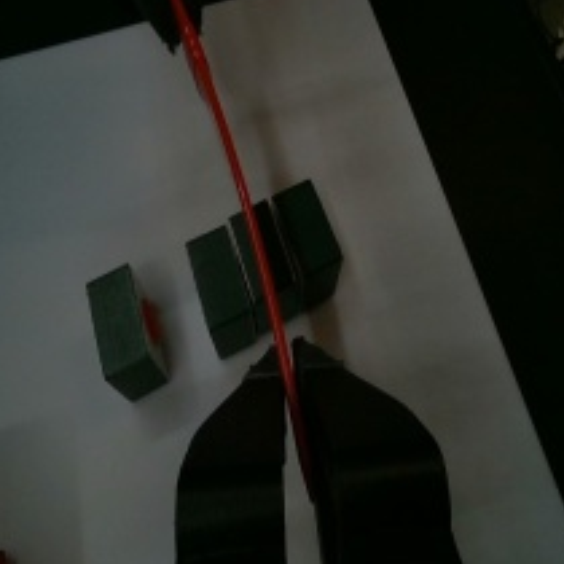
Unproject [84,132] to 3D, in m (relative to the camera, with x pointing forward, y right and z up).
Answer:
(0.241, -0.116, 0.066)

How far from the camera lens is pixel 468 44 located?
0.252m

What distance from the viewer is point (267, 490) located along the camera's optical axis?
2.83 inches

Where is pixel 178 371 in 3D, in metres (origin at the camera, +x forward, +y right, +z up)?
(0.189, -0.047, -0.031)

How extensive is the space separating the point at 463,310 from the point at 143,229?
0.162 metres

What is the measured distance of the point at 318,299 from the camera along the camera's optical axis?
0.621 feet

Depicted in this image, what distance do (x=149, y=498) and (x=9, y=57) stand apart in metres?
0.234

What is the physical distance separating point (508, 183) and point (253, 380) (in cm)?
17.6

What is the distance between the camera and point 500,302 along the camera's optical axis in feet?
0.632

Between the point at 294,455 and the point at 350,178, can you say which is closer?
the point at 294,455

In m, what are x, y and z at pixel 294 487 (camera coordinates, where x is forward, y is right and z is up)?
(0.169, 0.005, -0.063)

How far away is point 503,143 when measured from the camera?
0.224 meters

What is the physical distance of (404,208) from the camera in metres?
0.214

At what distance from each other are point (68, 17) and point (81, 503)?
0.235 metres

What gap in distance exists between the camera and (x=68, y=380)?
191mm

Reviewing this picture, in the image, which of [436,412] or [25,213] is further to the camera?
[25,213]

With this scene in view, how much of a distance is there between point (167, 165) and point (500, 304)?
0.588ft

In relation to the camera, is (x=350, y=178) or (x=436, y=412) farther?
(x=350, y=178)

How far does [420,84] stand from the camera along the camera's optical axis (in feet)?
0.796

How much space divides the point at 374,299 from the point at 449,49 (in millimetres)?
139

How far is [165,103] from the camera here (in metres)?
0.246
